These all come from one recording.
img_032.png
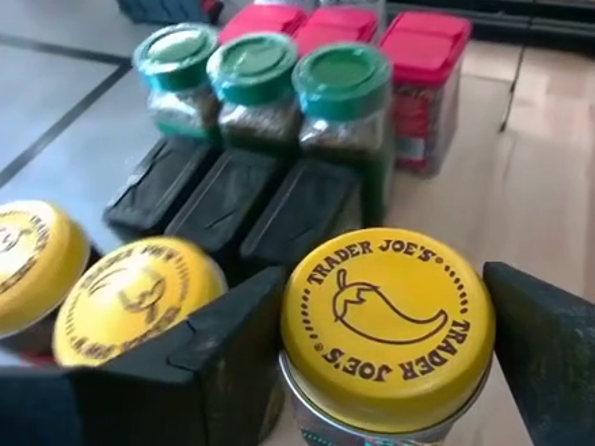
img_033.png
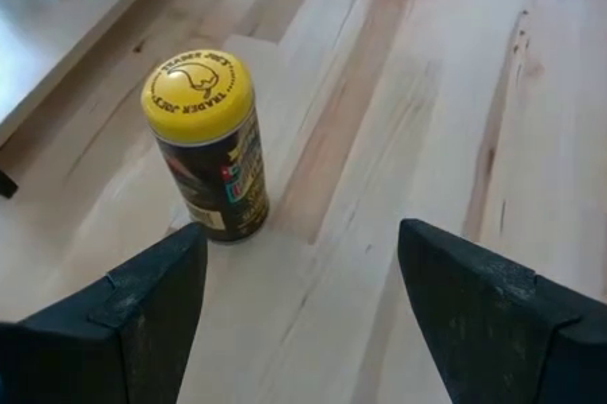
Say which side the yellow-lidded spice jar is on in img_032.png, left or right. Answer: Right
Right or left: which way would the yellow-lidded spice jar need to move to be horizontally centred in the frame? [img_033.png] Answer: Right
